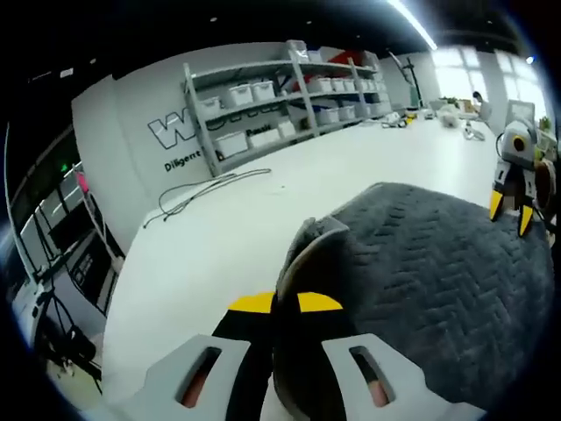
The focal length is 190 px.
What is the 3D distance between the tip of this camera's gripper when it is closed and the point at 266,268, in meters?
0.110

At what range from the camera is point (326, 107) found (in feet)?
10.971

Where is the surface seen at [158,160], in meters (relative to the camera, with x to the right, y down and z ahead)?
(-1.679, -0.658, 2.026)

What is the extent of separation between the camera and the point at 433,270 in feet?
0.415

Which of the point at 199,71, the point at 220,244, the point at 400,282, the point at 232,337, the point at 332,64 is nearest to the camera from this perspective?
the point at 232,337

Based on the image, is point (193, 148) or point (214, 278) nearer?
point (214, 278)

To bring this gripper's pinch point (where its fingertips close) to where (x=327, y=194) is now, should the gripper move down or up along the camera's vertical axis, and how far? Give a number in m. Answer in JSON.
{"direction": "up", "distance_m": 0.081}

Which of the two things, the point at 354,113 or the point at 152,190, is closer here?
the point at 152,190

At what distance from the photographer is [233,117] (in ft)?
8.079

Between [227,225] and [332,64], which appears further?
[332,64]

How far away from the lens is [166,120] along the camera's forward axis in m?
1.958

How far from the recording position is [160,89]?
1.767 m

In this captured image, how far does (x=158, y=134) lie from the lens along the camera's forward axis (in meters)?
1.939

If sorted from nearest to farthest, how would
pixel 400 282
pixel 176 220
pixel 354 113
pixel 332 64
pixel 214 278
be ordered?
1. pixel 400 282
2. pixel 214 278
3. pixel 176 220
4. pixel 332 64
5. pixel 354 113

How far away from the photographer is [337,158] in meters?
0.594

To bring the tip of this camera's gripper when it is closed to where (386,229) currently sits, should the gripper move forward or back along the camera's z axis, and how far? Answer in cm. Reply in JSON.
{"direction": "forward", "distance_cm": 7.7}

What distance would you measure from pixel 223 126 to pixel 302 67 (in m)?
1.590

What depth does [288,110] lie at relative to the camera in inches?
113.11

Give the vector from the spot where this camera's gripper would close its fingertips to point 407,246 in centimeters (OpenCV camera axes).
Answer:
(13.7, -1.1, 4.3)

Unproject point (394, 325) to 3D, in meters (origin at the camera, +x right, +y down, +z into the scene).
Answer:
(0.083, 0.088, 0.102)

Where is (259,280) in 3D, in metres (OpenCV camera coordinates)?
(-0.029, 0.086, 0.213)

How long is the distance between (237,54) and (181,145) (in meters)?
1.755

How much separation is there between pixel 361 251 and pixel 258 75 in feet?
10.060

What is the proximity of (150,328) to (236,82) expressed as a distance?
300.0 cm

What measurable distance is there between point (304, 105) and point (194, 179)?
89.34 inches

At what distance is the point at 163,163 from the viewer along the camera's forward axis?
81.89 inches

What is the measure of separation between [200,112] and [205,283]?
6.476 feet
